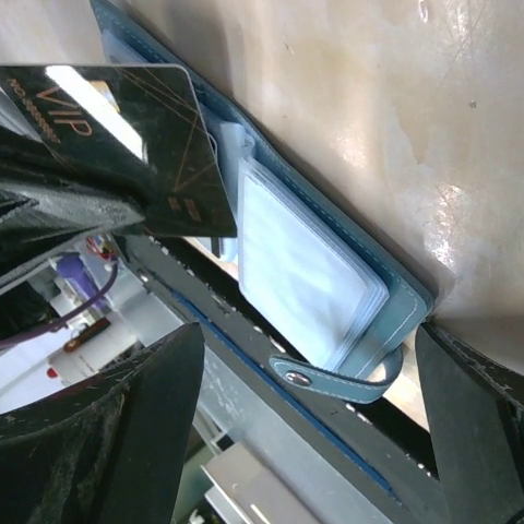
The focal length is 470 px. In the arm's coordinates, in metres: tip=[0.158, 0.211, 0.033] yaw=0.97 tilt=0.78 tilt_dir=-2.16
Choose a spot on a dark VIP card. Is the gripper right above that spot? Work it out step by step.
Dark VIP card: at (112, 115)
Going straight down, the gripper lands at: (339, 306)
Offset right in the picture ≈ -0.071 m
Offset up in the picture ≈ 0.050 m
Picture right, in the arm's axes = (cos(yaw), sin(yaw)) = (cos(0.97), sin(0.97)) = (0.565, 0.825)
Picture up, in the arm's axes = (-sin(yaw), cos(yaw)) = (-0.825, 0.565)
Move = offset right × picture right + offset up × picture up = -0.071 × (0.565, 0.825) + 0.050 × (-0.825, 0.565) = (-0.081, -0.030) m
New position = tip + move = (0.158, 0.211) + (-0.081, -0.030) = (0.077, 0.181) m
Distance to move = √((-0.081)² + (-0.030)²) = 0.086 m
Lined up (within 0.02 m)? 0.086 ≥ 0.02, so no
